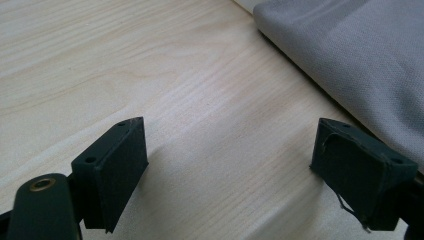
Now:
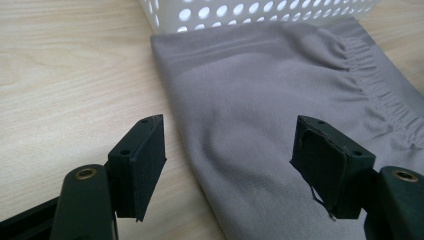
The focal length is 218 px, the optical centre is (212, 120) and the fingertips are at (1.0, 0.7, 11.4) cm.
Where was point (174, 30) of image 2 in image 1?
out of view
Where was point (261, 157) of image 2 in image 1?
out of view
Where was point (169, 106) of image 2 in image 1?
[307, 84]
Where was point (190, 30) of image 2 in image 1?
out of view
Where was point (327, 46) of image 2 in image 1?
out of view
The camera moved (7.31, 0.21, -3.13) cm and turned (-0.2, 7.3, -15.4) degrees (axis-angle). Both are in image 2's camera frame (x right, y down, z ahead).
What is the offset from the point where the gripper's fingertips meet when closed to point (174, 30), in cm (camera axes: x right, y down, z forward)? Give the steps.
Match in image 1: out of view, so can't triangulate
Estimated depth ≈ 16.0 cm
Right of the camera = (x - centre x) * depth / focal length = (174 - 212) * 16.0 / 218 = -2.8 cm
Down from the camera = (y - centre y) * depth / focal length = (30 - 120) * 16.0 / 218 = -6.6 cm
From the fingertips = (right, down, depth) - fingertips = (-2.8, -6.6, 16.0) - (1.0, 0.7, 11.4) = (-3.8, -7.3, 4.6) cm
If I closed now, would that point be between the fingertips? no
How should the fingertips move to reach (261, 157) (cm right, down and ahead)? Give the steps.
Match in image 1: out of view, so can't triangulate
Estimated depth ≈ 14.4 cm
Right of the camera = (x - centre x) * depth / focal length = (261 - 212) * 14.4 / 218 = 3.2 cm
Down from the camera = (y - centre y) * depth / focal length = (157 - 120) * 14.4 / 218 = 2.4 cm
From the fingertips = (right, down, depth) - fingertips = (3.2, 2.4, 14.4) - (1.0, 0.7, 11.4) = (2.2, 1.7, 3.0) cm
If I closed now, would that point be between the fingertips? no
